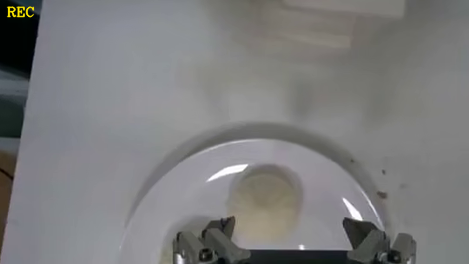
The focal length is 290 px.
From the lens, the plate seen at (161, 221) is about 33cm away.
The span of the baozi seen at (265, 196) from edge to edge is 9cm.
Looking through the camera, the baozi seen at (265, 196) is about 35cm away.
